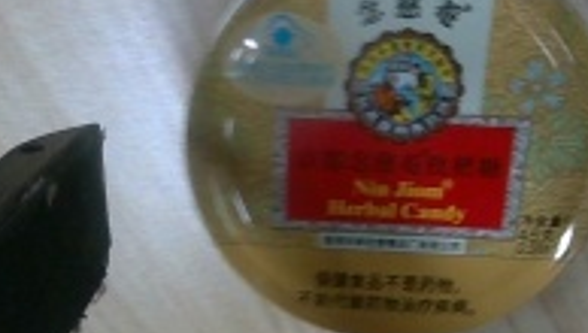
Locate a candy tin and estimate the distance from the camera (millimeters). column 404, row 131, 104 millimetres
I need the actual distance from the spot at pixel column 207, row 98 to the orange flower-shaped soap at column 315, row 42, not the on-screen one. I can't see the orange flower-shaped soap here.
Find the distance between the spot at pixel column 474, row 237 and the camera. 110 millimetres, roughly.
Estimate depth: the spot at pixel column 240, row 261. It's 114 millimetres away.
